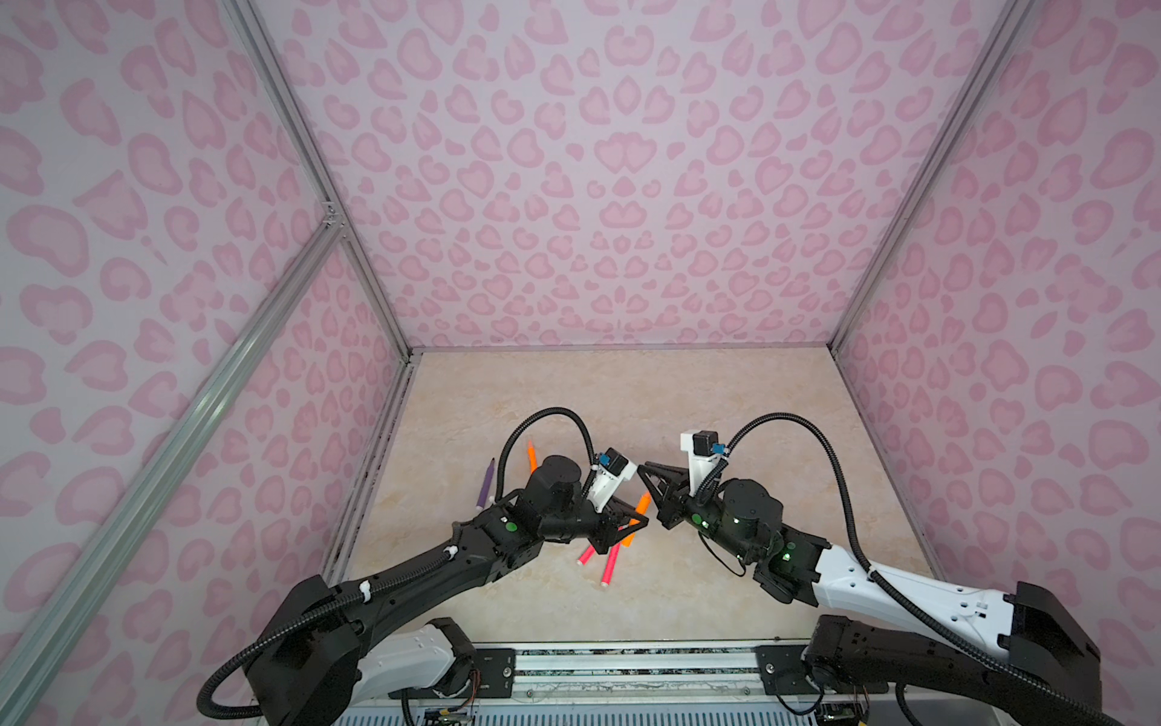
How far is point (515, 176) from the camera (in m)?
0.922
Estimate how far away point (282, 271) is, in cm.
80.7
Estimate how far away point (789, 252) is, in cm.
105.0
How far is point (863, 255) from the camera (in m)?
1.051
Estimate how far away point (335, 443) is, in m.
0.977
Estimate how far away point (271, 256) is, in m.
0.786
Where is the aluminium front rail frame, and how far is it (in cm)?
(647, 685), 73.9 cm
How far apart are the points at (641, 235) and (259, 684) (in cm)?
95.3
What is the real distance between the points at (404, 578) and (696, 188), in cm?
86.9
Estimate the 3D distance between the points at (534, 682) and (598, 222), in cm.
89.0
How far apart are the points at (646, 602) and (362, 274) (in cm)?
93.4
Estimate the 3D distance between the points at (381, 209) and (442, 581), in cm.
80.0
